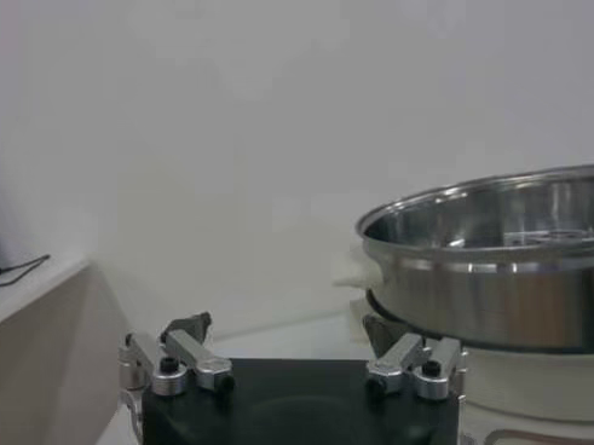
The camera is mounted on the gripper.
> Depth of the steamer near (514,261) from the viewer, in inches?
That's 10.4 inches.
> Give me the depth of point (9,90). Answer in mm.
It's roughly 649 millimeters from the lens.
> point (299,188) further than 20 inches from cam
yes
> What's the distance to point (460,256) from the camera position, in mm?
About 282 millimeters.
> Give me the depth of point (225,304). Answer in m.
0.721 meters.
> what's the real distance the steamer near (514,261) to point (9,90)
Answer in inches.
approx 30.8 inches
